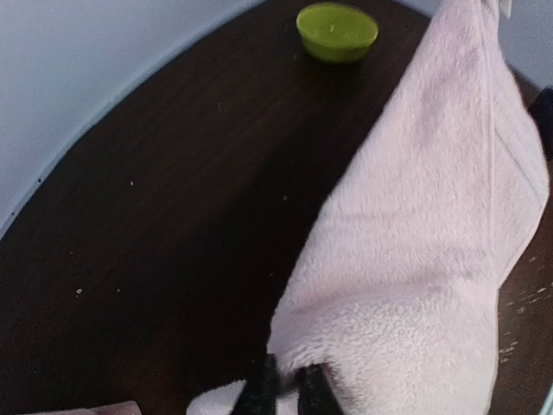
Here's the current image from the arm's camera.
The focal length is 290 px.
<question>In the image from the wrist camera, what shift lines the gripper up on the lime green bowl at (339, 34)? Don't use digits.</question>
<answer>right by eight centimetres, up by eighteen centimetres</answer>
<question>gripper pushed 24 centimetres where it points... still short of the lime green bowl? Yes or no?</question>
<answer>yes</answer>
